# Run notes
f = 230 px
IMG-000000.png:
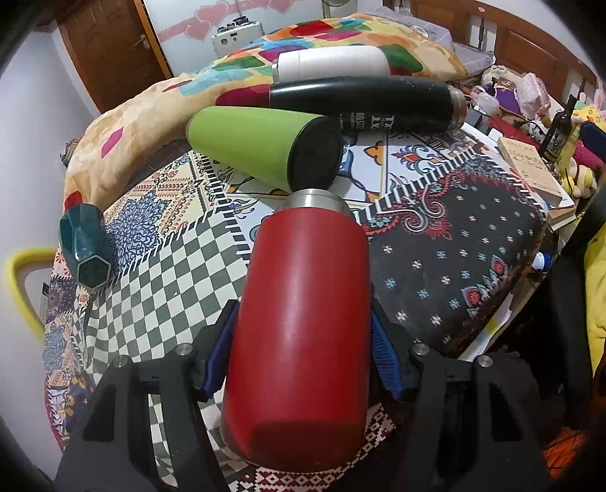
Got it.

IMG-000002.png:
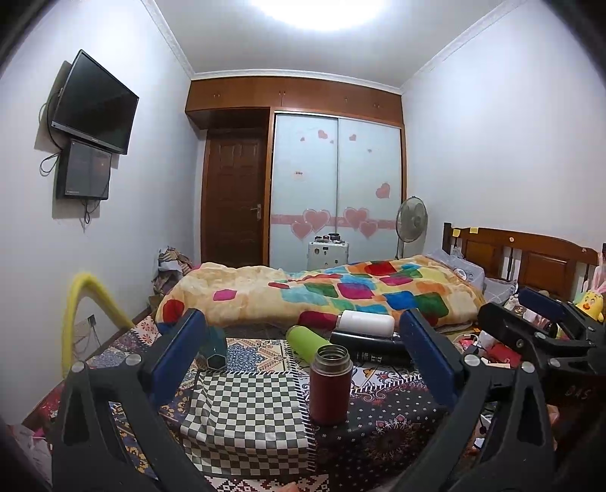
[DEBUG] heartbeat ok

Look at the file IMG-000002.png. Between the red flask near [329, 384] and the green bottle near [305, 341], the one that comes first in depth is the red flask.
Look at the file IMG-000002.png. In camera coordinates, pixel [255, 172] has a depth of two thousand eight hundred forty-eight millimetres.
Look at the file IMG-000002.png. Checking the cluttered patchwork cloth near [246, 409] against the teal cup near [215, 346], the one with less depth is the cluttered patchwork cloth.
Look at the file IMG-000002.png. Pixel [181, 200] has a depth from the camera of two thousand three hundred fifty-six millimetres.
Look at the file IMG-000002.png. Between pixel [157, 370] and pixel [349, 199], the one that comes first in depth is pixel [157, 370].
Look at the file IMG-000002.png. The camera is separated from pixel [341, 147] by two thousand three hundred thirty-four millimetres.
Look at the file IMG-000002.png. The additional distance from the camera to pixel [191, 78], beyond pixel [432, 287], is nine hundred forty millimetres.
